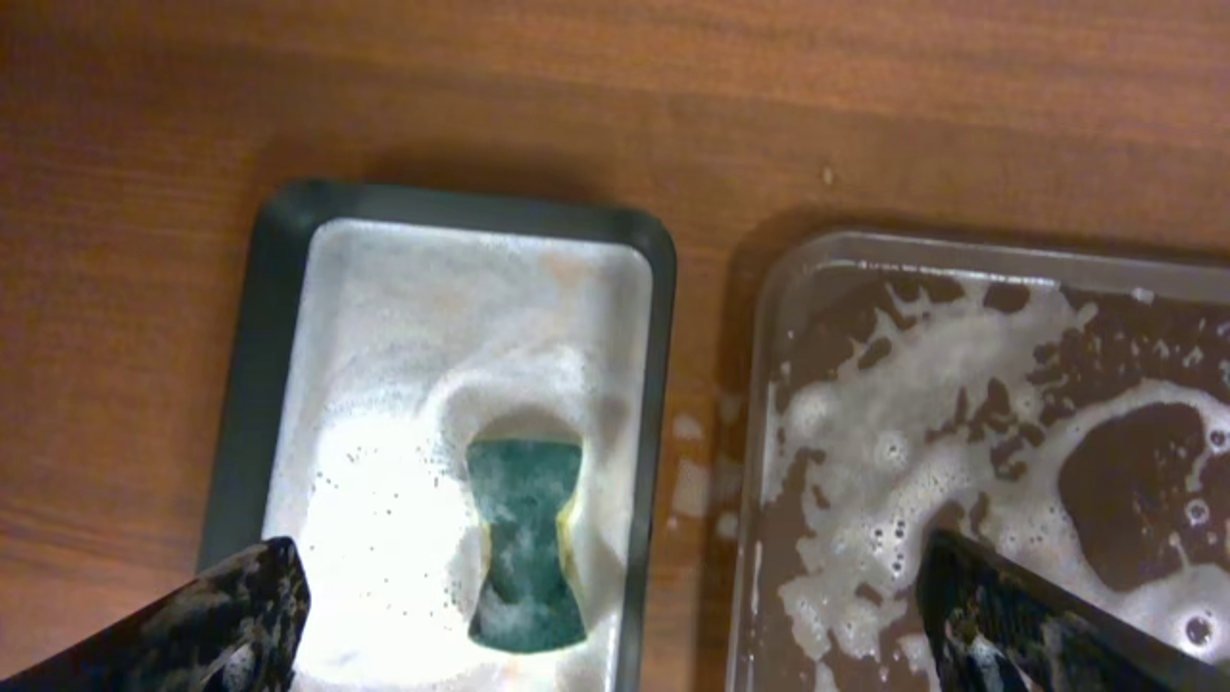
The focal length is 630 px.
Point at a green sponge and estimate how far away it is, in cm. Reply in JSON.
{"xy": [523, 469], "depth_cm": 26.8}
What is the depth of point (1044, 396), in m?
0.305
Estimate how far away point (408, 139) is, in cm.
32.4
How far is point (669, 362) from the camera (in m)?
0.310
